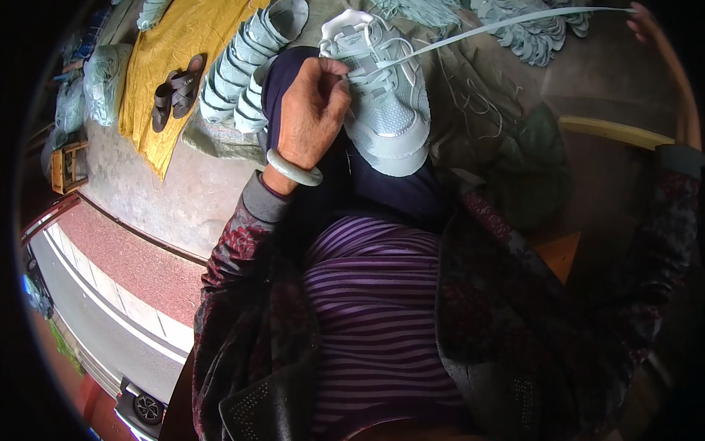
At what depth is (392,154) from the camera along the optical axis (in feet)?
0.907

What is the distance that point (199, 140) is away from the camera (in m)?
0.628

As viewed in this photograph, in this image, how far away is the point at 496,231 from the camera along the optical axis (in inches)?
10.93

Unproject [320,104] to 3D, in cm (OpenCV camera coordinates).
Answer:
(-3.4, -12.1, 21.4)

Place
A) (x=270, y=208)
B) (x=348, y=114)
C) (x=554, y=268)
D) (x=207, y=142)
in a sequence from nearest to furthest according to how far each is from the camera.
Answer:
(x=270, y=208), (x=348, y=114), (x=554, y=268), (x=207, y=142)

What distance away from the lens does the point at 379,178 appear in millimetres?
331

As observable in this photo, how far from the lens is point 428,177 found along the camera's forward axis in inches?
12.84

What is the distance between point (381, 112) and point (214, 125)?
0.663 m

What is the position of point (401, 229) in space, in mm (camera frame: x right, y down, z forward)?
(71, 14, 323)

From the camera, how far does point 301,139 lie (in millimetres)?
218

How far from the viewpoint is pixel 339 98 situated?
0.706 ft

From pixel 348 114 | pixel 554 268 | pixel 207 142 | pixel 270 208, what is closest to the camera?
pixel 270 208

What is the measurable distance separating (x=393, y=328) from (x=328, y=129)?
20.4 cm

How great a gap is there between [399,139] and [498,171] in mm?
649

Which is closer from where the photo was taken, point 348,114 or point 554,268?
point 348,114

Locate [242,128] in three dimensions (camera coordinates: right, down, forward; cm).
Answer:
(-32.4, -26.4, 57.0)

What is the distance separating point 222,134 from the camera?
25.67 inches

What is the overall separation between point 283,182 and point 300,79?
112mm

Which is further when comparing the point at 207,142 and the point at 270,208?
the point at 207,142

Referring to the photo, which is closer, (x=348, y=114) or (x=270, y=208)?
(x=270, y=208)

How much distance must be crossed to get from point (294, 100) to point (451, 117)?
0.675 metres

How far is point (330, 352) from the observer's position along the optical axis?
17.4 cm

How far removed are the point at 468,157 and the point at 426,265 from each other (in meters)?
0.644
